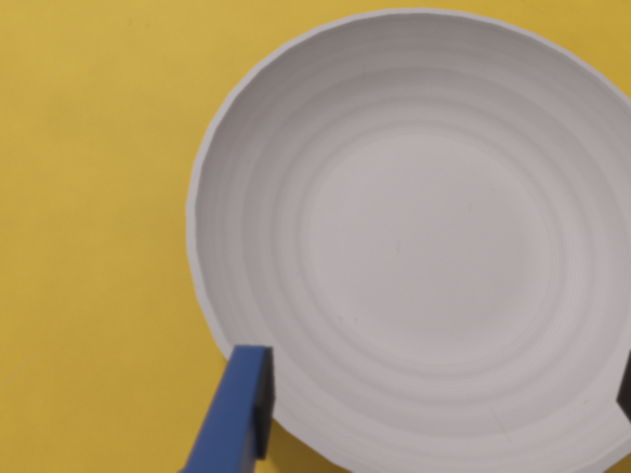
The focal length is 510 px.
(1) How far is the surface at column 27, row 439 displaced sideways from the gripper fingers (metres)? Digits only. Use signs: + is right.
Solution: -0.128
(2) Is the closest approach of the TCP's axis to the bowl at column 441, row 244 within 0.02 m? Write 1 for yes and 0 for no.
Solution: 0
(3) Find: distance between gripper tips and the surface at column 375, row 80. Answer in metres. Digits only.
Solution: 0.157
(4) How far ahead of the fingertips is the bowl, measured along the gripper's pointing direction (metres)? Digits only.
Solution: 0.111
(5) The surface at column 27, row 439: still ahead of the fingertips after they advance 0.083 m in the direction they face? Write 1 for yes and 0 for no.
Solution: 0
